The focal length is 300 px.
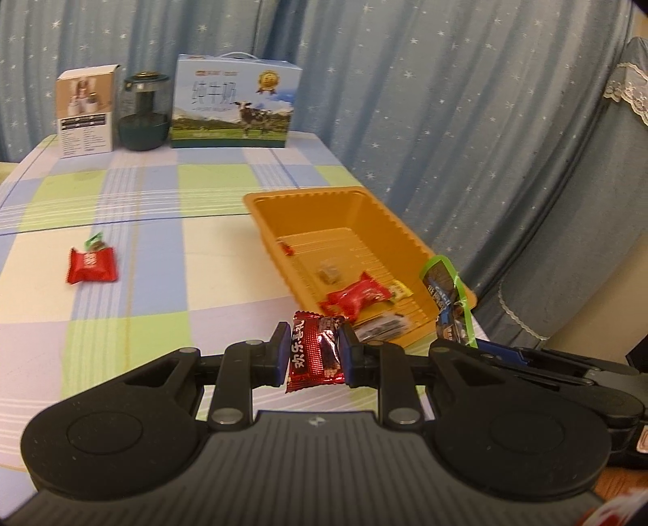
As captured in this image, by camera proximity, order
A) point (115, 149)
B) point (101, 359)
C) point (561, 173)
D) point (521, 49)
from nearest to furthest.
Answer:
1. point (101, 359)
2. point (115, 149)
3. point (521, 49)
4. point (561, 173)

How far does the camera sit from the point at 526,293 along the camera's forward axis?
1.015 m

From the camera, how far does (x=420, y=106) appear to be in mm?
830

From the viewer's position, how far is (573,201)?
829mm

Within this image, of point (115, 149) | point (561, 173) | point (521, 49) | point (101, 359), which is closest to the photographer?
point (101, 359)

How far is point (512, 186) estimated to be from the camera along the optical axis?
94.9 cm

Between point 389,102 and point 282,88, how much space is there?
39.1cm

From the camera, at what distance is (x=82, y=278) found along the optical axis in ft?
0.931

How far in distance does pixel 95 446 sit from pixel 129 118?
66.8cm

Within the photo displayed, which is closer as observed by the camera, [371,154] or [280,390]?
[280,390]

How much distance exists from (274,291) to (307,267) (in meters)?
0.066

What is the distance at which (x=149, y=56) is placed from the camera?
2.123 feet

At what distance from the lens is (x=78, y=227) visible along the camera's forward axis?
35.1 cm

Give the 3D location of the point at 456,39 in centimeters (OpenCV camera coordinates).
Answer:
(43.5, -67.6, 68.5)

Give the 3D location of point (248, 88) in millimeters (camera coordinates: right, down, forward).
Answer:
(-145, -362, 570)

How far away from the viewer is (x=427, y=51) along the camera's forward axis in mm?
708

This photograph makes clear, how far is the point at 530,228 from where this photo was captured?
111.0 centimetres

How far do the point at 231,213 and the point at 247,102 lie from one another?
11.79 inches

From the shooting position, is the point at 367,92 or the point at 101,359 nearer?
the point at 101,359

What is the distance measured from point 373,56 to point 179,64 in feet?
1.781

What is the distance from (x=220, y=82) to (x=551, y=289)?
127.4 centimetres

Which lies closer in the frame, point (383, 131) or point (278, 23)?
point (278, 23)

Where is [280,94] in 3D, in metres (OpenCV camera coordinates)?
(-0.079, -0.363, 0.607)
